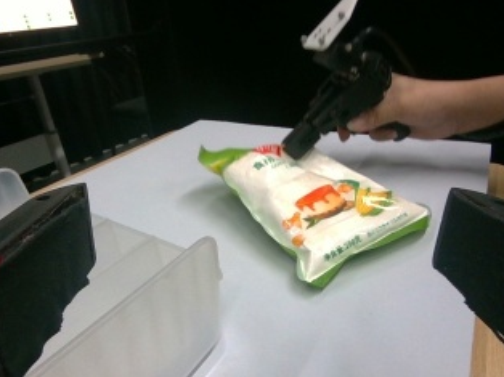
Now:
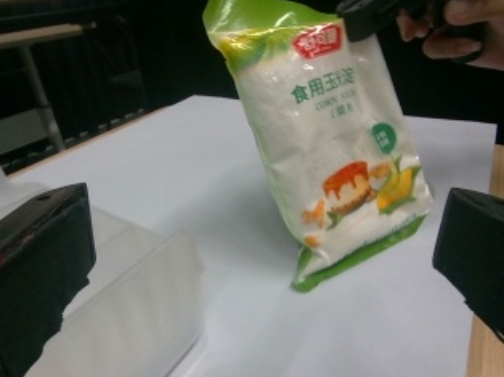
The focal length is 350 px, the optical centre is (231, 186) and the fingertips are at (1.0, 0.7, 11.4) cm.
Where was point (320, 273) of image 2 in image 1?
[324, 277]
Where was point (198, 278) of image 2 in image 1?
[216, 284]
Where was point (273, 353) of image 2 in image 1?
[288, 354]
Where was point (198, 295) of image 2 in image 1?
[217, 300]
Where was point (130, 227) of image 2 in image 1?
[150, 240]
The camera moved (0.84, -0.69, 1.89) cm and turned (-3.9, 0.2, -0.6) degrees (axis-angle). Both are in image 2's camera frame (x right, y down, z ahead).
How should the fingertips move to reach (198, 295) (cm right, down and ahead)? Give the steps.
Same point in image 1: (217, 300)
Lens distortion: small
Corrected for the turn = (217, 300) rotated by (3.9, -0.2, 0.6) degrees = (215, 274)
Shift in y = 274 − 295 = -21 px
Pixels from centre = 274 − 186 = 88 px
Depth = (focal length × move down − pixels from centre × move ahead) / shift = (350 × (-0.69) − 88 × 1.89) / (-21) = (-241.5 − 166.32) / (-21) = -407.82 / (-21) = 19.4 cm
Right of the camera = (x − centre x) × depth / focal length = (198 − 231) × 19.4 / 350 = -1.8 cm
Down from the camera = (y − centre y) × depth / focal length = (295 − 186) × 19.4 / 350 = 6.0 cm
From the fingertips = (right, down, depth) − fingertips = (-1.8, 6.0, 19.4) − (1.0, 0.7, 11.4) = (-2.8, 5.3, 8.0) cm
Is that point where the fingertips would close? no
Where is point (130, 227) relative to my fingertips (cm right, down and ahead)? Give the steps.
Same point in image 1: (150, 240)
Lens distortion: small
Corrected for the turn = (150, 240) rotated by (3.9, -0.2, 0.6) degrees = (149, 215)
Shift in x = 149 − 130 = 19 px
Pixels from centre = 149 − 231 = -82 px
Depth = (focal length × move right − pixels from centre × move ahead) / shift = (350 × 0.84 − (-82) × 1.89) / 19 = (294 − (-154.98)) / 19 = 448.98 / 19 = 23.6 cm
Right of the camera = (x − centre x) × depth / focal length = (130 − 231) × 23.6 / 350 = -6.8 cm
Down from the camera = (y − centre y) × depth / focal length = (227 − 186) × 23.6 / 350 = 2.8 cm
From the fingertips = (right, down, depth) − fingertips = (-6.8, 2.8, 23.6) − (1.0, 0.7, 11.4) = (-7.8, 2.1, 12.2) cm
Is that point where the fingertips would close? no
